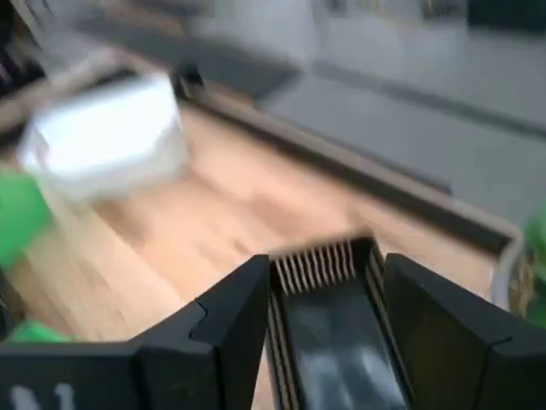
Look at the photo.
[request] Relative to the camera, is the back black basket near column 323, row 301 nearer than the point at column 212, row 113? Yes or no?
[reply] Yes.
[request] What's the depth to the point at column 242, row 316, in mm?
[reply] 72
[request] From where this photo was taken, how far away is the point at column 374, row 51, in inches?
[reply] 90.3
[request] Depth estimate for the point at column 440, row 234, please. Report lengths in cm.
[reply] 37.8
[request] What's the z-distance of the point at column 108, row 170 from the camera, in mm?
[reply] 474
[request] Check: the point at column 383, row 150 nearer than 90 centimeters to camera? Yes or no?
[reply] No.
